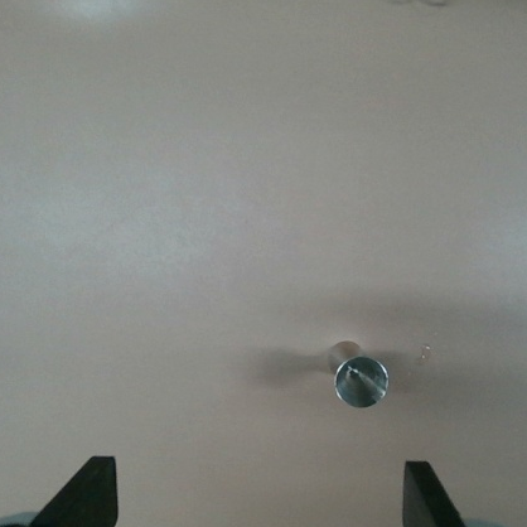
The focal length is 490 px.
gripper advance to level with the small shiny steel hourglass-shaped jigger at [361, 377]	27.8 centimetres
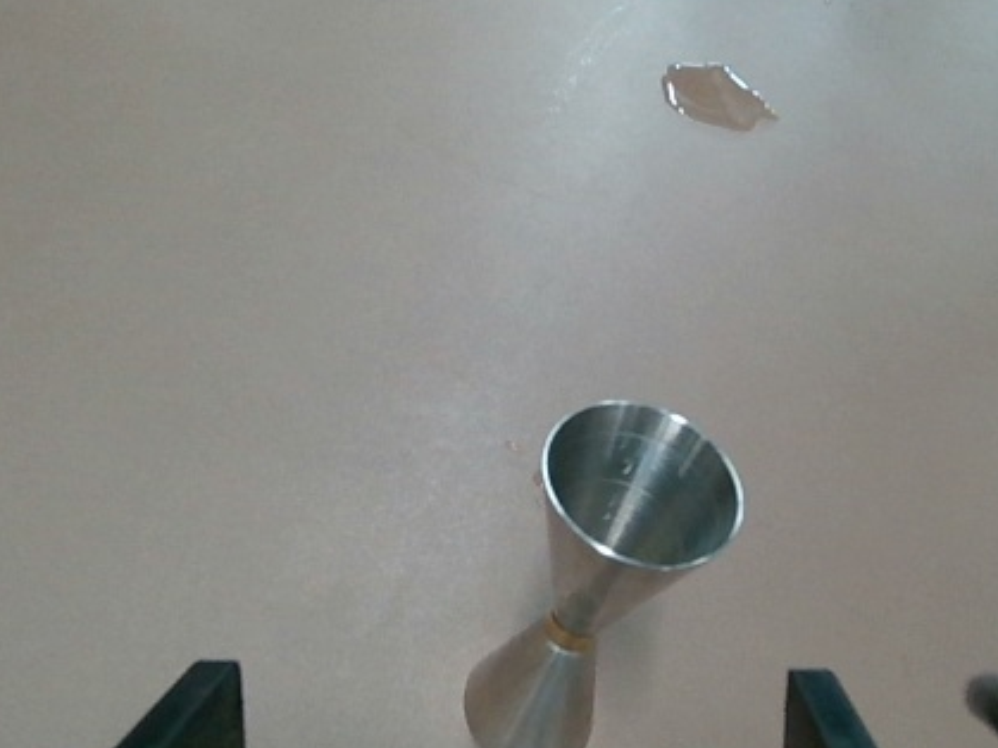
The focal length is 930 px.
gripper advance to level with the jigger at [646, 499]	6.7 centimetres
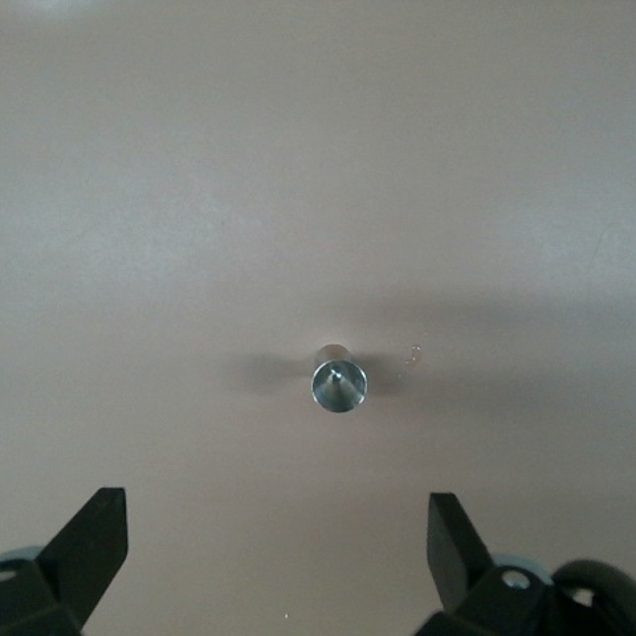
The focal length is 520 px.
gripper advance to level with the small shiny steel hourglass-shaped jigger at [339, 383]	28.5 centimetres
